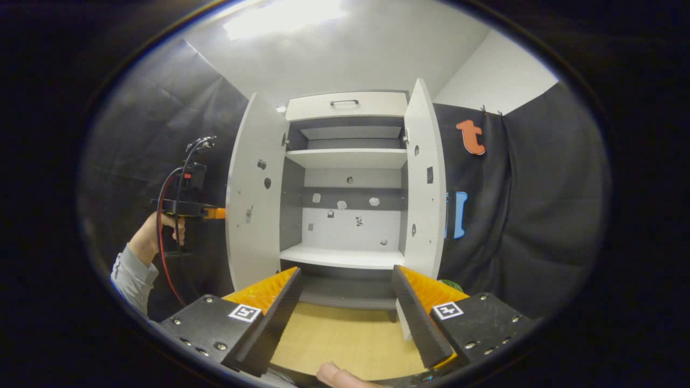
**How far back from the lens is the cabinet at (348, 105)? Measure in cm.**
I'd estimate 59.1 cm.

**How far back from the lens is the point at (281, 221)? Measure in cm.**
I'd estimate 67.1 cm.

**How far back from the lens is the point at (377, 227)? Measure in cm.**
I'd estimate 85.9 cm.

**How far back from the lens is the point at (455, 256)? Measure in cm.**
I'd estimate 81.9 cm.

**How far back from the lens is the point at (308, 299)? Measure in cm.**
I'd estimate 60.9 cm.

